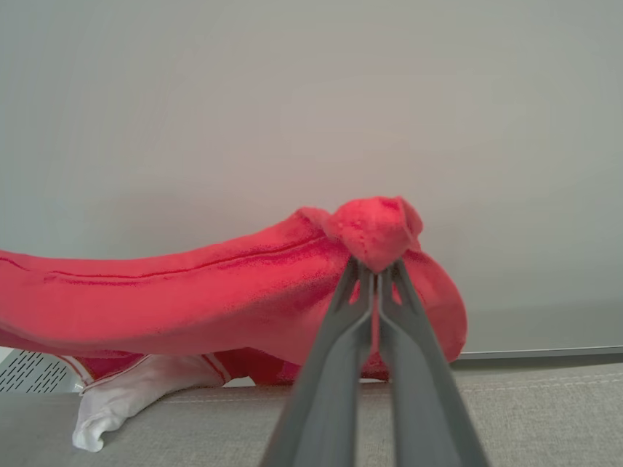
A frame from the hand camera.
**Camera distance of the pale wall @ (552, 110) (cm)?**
23.6 cm

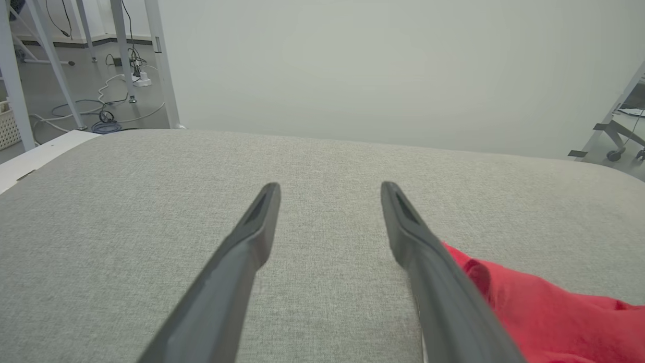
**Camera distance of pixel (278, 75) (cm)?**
59.7 cm

